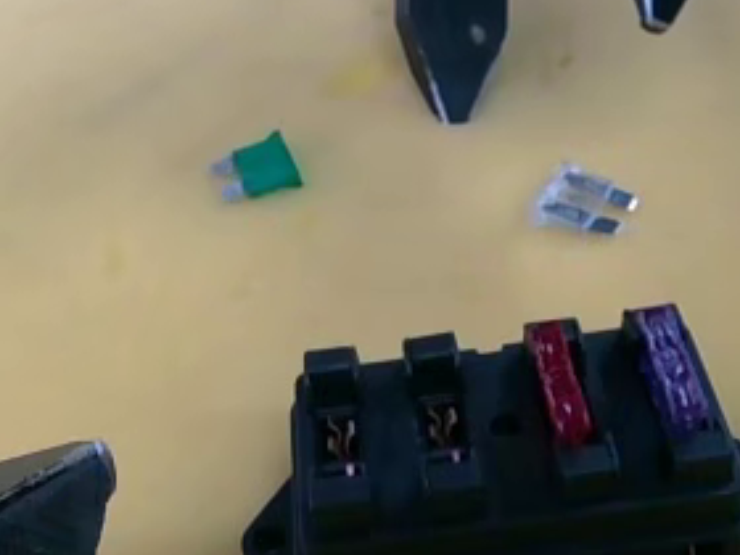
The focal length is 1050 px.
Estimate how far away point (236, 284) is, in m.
0.207
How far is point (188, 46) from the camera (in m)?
0.265
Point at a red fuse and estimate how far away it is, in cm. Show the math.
Pixel: (561, 389)
Edges: (542, 324), (578, 446)
Size in the image = √((578 − 542)² + (446 − 324)²) = 127 px
Real size ≈ 1.7 cm
Depth = focal length × real size ÷ size in the image = 1050 × 1.7 ÷ 127 = 14.1 cm
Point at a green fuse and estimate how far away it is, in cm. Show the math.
Pixel: (260, 170)
Edges: (225, 186), (291, 157)
Size in the image = √((291 − 225)² + (186 − 157)²) = 72 px
Real size ≈ 1.6 cm
Depth = focal length × real size ÷ size in the image = 1050 × 1.6 ÷ 72 = 23.3 cm
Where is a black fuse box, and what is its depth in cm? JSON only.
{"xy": [537, 508], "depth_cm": 13.6}
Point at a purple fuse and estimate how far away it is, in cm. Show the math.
Pixel: (667, 363)
Edges: (650, 309), (691, 434)
Size in the image = √((691 − 650)² + (434 − 309)²) = 132 px
Real size ≈ 1.8 cm
Depth = focal length × real size ÷ size in the image = 1050 × 1.8 ÷ 132 = 14.3 cm
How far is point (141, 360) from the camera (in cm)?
19.5
